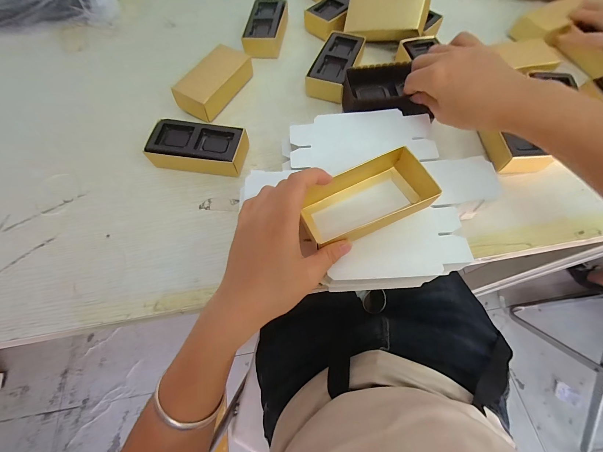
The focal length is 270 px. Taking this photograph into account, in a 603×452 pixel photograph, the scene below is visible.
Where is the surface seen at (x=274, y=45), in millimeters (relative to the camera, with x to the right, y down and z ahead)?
(-45, -295, 439)

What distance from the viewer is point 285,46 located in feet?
1.467

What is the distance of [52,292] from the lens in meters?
0.288

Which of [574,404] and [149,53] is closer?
[149,53]

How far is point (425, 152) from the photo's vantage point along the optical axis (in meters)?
0.290

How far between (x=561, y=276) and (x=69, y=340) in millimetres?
1838

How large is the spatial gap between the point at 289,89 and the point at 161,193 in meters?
0.241

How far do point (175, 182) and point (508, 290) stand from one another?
111.8 centimetres

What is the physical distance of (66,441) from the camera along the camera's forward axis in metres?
0.803

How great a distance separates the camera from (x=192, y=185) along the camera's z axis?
1.093 ft

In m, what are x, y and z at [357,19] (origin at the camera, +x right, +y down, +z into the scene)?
(0.086, -0.318, 0.416)

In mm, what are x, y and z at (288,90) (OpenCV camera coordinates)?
(-20, -206, 408)

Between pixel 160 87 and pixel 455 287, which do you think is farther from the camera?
pixel 455 287

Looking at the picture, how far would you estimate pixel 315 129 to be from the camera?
0.307 metres

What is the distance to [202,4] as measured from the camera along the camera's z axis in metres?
0.519

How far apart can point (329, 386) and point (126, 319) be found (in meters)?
0.245

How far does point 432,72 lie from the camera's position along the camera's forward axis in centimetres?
24.8

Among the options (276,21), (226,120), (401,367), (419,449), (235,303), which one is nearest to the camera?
(235,303)

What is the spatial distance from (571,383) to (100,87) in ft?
4.605

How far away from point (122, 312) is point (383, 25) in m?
0.507

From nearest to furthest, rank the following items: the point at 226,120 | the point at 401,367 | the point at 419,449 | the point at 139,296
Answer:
the point at 419,449, the point at 139,296, the point at 401,367, the point at 226,120

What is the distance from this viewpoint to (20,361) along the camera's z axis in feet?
3.020

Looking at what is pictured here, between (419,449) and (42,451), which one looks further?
(42,451)
